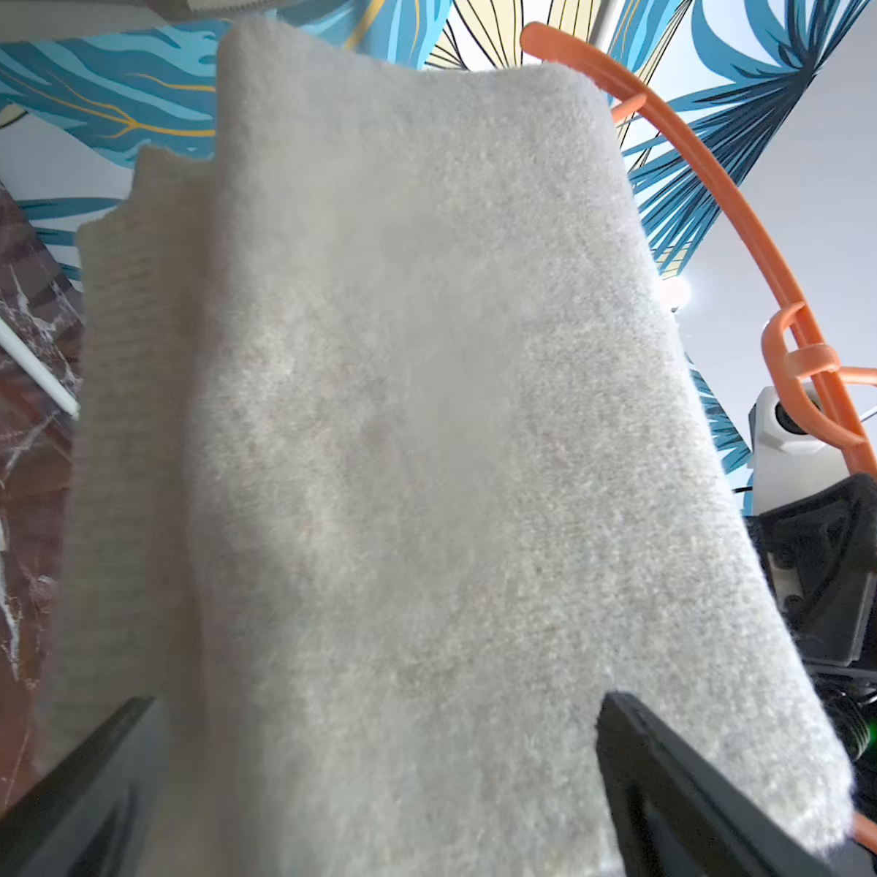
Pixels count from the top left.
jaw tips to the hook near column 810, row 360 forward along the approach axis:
12.9 centimetres.
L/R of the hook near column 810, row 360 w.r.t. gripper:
Right.
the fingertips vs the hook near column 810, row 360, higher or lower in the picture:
Lower.
